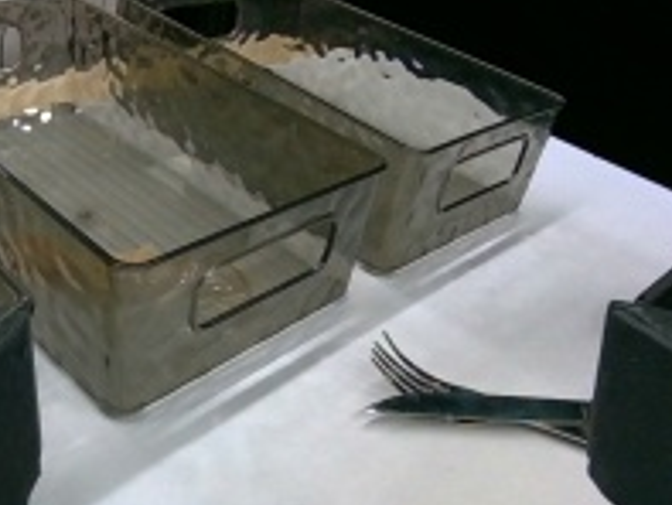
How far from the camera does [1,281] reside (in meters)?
0.225

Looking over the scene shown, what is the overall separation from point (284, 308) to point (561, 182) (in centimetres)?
29.4

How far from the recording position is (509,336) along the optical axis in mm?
386

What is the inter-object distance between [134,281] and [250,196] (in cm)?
17.7

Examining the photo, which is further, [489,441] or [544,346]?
[544,346]

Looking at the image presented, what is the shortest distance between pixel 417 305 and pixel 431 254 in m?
0.054

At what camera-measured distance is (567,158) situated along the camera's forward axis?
0.596 m

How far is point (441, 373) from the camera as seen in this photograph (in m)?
0.351

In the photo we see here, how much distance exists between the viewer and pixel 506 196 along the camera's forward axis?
47.5cm

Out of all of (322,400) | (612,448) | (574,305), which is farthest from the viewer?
(574,305)

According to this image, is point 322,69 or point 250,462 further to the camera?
point 322,69

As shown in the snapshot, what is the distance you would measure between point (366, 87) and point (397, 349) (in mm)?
266

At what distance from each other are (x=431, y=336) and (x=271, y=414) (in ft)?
0.340

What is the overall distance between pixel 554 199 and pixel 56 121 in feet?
1.119

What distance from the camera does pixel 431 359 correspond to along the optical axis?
35.7 cm

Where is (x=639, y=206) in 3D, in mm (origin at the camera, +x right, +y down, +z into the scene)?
(212, -31, 547)

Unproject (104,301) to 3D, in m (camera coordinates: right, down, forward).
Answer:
(-0.082, 0.017, 0.253)

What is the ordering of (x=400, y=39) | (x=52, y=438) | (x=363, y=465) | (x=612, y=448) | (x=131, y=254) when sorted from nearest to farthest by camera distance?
1. (x=612, y=448)
2. (x=52, y=438)
3. (x=363, y=465)
4. (x=131, y=254)
5. (x=400, y=39)

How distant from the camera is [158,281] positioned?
0.255 metres

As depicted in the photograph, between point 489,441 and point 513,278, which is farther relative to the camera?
point 513,278

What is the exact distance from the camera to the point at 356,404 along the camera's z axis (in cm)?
32.1

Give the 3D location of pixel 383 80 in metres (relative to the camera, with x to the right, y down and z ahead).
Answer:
(0.033, -0.125, 0.553)

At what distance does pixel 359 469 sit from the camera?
0.955 ft
